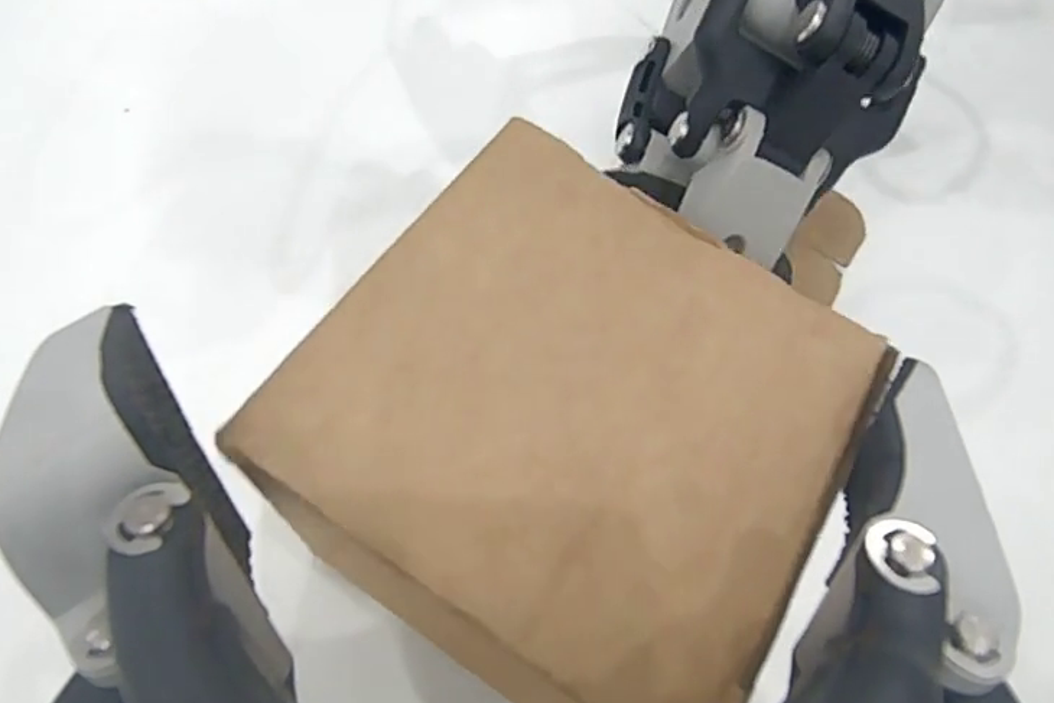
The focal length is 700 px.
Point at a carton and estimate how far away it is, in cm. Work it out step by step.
Location: (547, 451)
Endpoints: (397, 243), (809, 549)
Size in pixels = sqrt((809 - 397)^2 + (549 - 243)^2) = 513 px
Physical size ≈ 8.2 cm
Depth = focal length * physical size / size in pixels = 700 * 8.2 / 513 = 11.2 cm
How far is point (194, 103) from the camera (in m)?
0.227
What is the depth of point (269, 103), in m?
0.231
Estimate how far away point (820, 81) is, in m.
0.130
